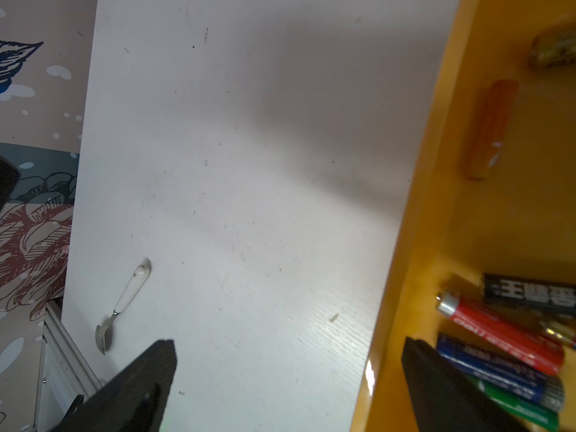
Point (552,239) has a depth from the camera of 4.4 in.
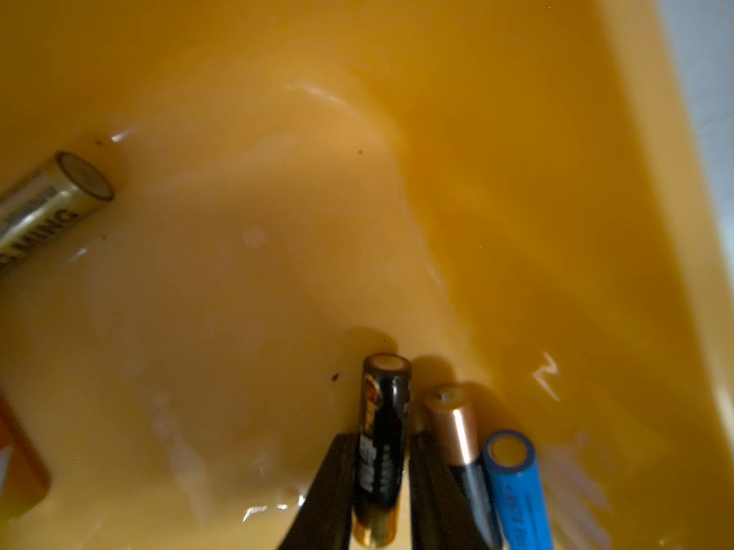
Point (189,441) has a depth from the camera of 3.7 in.
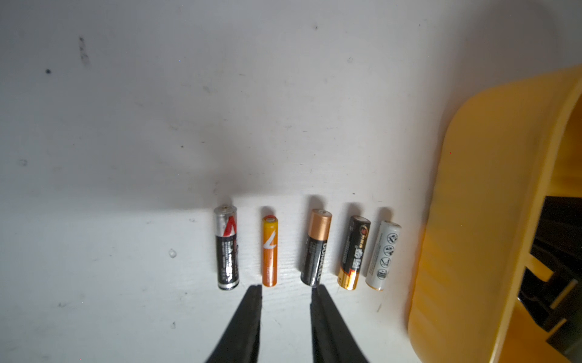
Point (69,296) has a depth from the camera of 4.6 in.
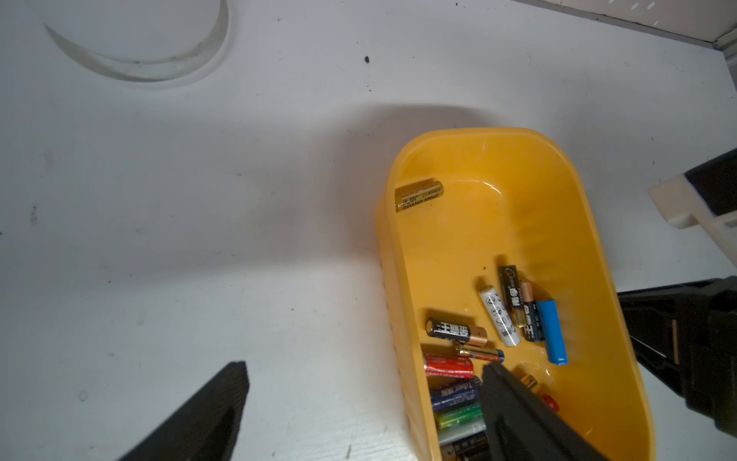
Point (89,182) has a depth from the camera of 6.9 in.
